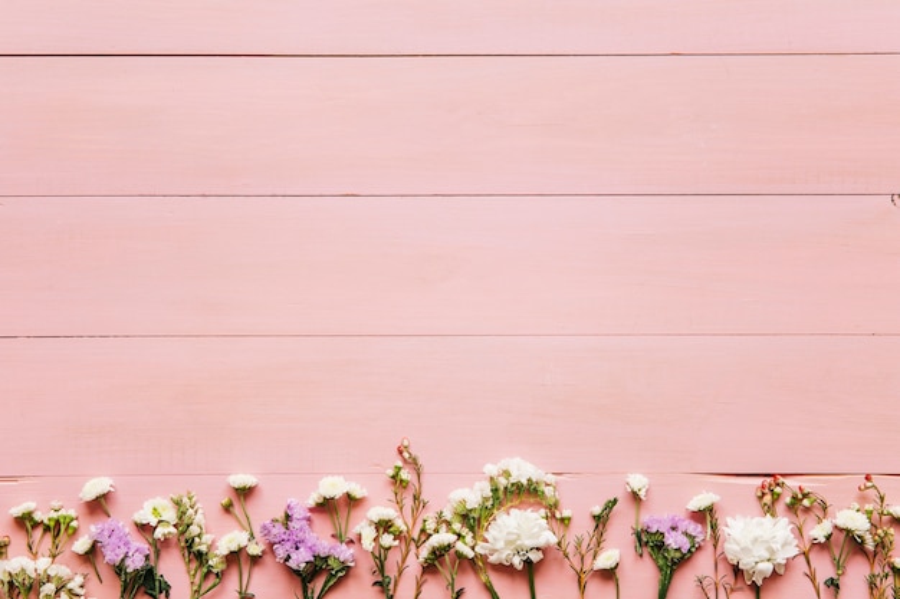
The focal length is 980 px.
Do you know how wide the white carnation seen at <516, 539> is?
5.5 centimeters
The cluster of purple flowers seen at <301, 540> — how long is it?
7.1 centimeters
